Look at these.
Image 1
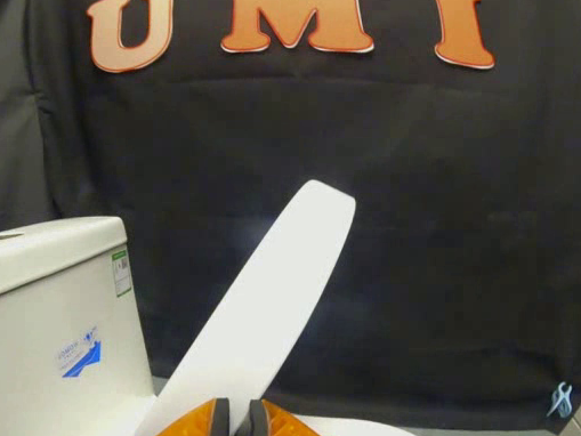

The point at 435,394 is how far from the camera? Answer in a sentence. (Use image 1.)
Looking through the camera, the point at 435,394 is about 120.2 cm away.
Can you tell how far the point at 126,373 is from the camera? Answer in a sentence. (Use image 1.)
In camera coordinates, the point at 126,373 has a depth of 56.0 cm.
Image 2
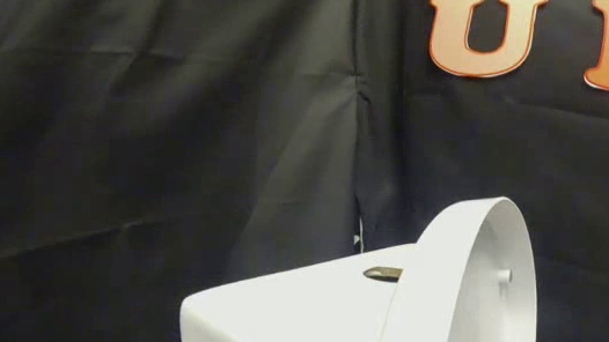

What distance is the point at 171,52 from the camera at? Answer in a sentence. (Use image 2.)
Along the camera's viewing axis, the point at 171,52 is 90.9 cm out.
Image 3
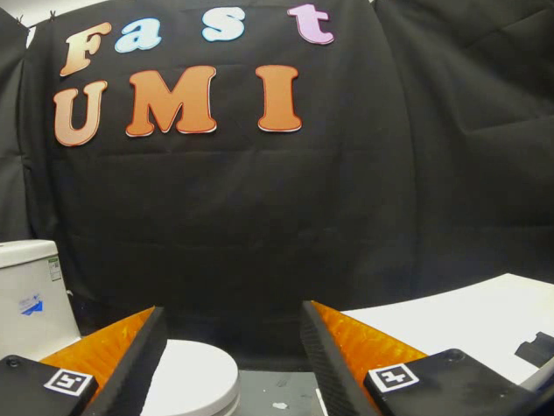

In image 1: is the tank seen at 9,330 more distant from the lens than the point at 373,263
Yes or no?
no
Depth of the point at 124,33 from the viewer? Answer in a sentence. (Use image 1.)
Seen from the camera, the point at 124,33 lies at a depth of 111.0 cm.
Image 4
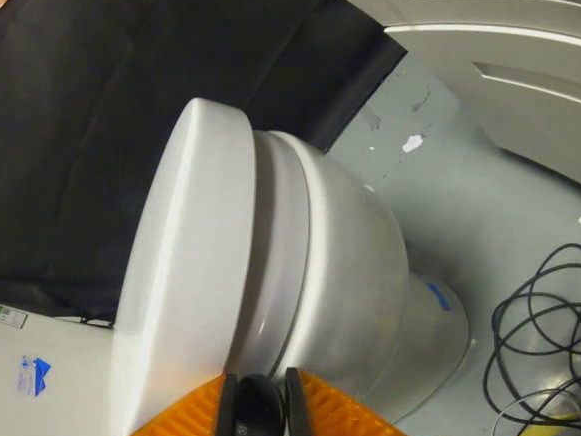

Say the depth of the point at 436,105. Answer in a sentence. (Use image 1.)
From where the picture was taken, the point at 436,105 is about 98.9 cm away.
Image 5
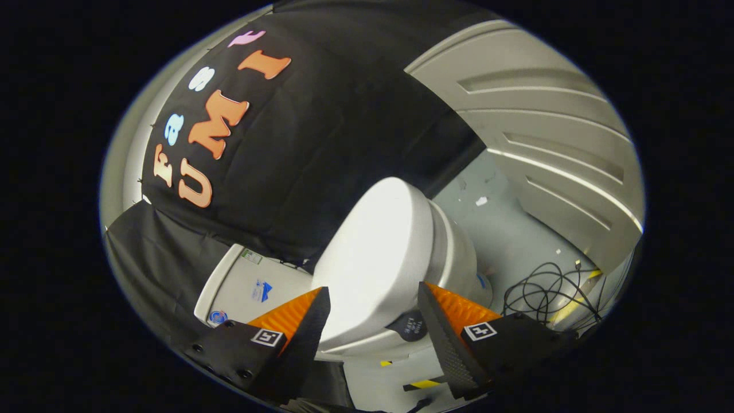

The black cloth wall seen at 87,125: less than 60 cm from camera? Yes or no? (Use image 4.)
no
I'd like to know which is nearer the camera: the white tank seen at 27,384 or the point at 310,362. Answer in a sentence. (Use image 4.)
Between the white tank seen at 27,384 and the point at 310,362, the lens is nearest to the point at 310,362.
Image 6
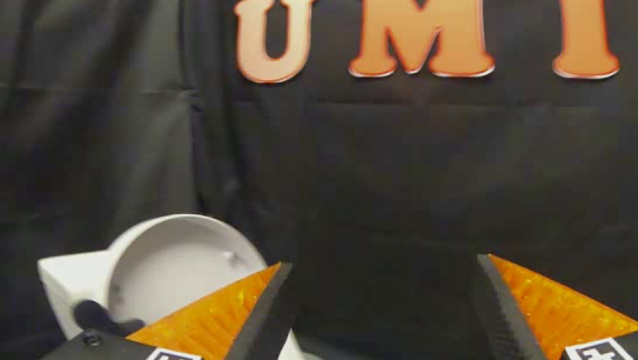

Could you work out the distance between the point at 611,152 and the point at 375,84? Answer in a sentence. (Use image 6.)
The distance from the point at 611,152 to the point at 375,84 is 78.8 cm.
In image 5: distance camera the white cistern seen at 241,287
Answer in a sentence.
Relative to the camera, the white cistern seen at 241,287 sits at a depth of 44.6 cm.
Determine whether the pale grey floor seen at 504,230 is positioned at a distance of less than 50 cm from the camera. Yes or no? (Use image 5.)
no
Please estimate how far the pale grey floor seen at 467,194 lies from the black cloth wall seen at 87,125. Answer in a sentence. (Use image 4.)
The Euclidean distance from the pale grey floor seen at 467,194 to the black cloth wall seen at 87,125 measures 117.4 cm.
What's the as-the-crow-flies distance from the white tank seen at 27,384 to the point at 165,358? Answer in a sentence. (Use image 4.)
distance from the white tank seen at 27,384 to the point at 165,358 is roughly 53.0 cm
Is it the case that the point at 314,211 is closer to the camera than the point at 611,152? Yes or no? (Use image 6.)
no
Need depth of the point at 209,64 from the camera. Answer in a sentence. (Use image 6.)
From the lens, the point at 209,64 is about 156.3 cm away.
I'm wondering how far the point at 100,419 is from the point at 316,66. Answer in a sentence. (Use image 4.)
Measured in 3D, the distance from the point at 316,66 to the point at 100,419 is 138.0 cm.
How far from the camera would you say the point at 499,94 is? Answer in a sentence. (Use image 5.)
From where the picture was taken, the point at 499,94 is about 17.3 cm away.
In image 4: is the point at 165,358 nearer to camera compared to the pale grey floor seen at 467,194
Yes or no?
yes
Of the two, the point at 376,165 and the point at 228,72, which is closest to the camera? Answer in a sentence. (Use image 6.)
The nearer to the camera, of the point at 376,165 and the point at 228,72, is the point at 376,165.
